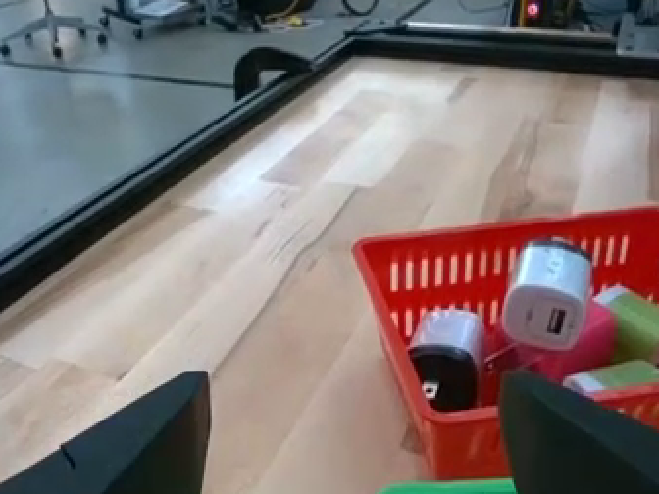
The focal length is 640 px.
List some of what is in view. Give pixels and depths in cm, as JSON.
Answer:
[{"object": "red bin", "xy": [591, 347], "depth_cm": 26.5}]

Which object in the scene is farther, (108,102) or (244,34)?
(244,34)

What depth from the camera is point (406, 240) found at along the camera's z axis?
28.6 centimetres

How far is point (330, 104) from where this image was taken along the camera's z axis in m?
0.610

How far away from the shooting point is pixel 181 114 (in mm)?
2907

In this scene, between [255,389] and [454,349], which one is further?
[255,389]

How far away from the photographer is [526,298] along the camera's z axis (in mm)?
245

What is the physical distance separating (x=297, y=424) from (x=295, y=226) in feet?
0.559

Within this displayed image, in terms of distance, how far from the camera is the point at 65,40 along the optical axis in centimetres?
404.7

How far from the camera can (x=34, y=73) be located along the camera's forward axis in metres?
3.516

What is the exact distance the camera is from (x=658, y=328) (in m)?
0.267

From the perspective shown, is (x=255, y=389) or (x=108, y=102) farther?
(x=108, y=102)

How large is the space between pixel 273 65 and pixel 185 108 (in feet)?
8.051

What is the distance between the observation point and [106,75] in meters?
3.452

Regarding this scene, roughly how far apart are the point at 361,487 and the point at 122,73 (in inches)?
139.91

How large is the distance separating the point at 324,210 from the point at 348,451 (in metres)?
0.206

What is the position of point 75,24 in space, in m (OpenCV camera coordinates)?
(-1.543, -1.346, 3.840)

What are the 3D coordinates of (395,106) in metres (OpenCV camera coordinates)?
(0.060, -0.131, 0.606)
